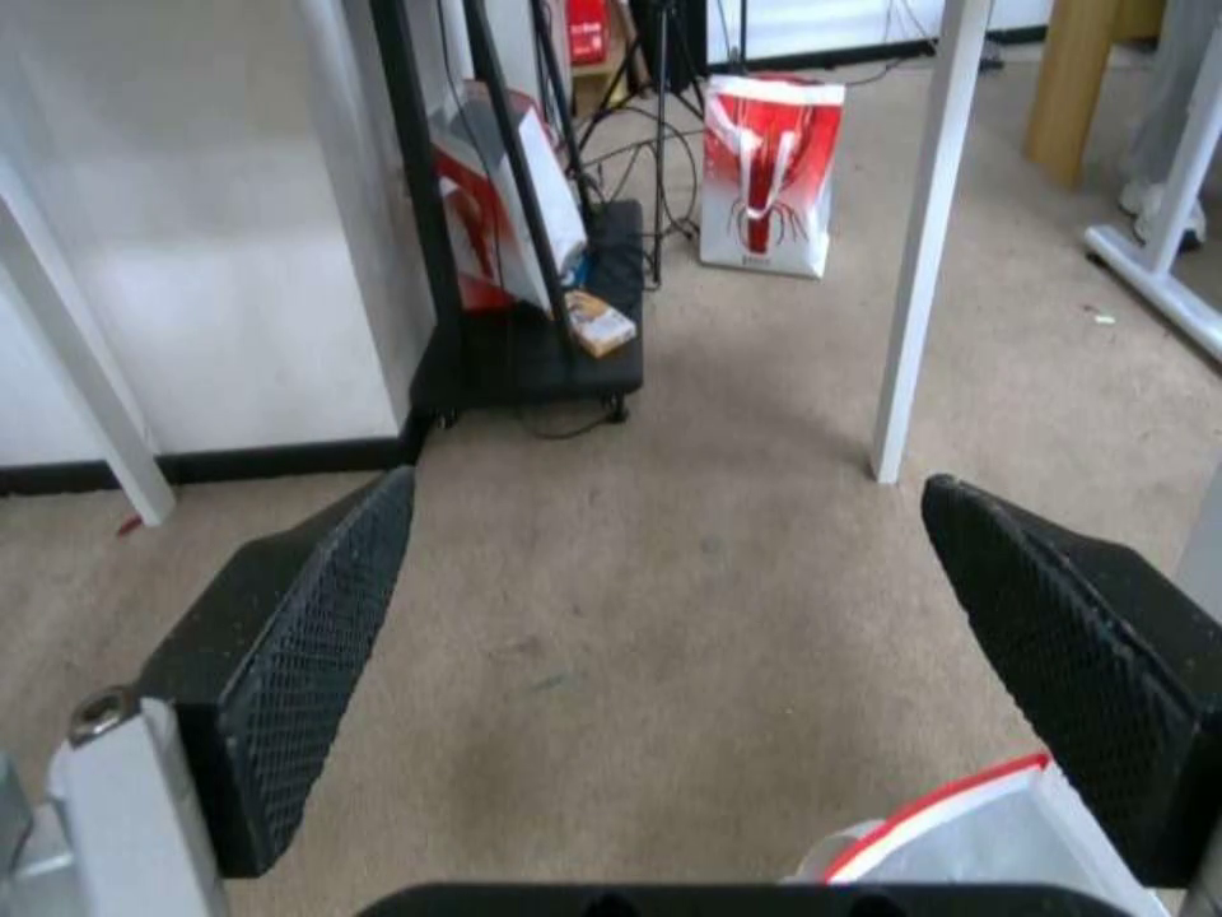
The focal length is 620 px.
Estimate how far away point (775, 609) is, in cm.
80.4
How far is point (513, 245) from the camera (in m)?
1.069
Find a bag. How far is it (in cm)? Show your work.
Pixel: (770, 125)
Endpoints: (705, 166), (828, 179)
Size in the image = √((828 - 705)² + (179 - 166)²) = 124 px
True size ≈ 25.9 cm
Depth = focal length × true size / size in the image = 620 × 25.9 / 124 = 129.5 cm
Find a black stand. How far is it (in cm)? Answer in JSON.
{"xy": [621, 74], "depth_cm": 218.7}
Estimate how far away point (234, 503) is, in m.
1.035
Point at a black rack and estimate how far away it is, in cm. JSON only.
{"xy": [494, 358], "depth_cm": 112.0}
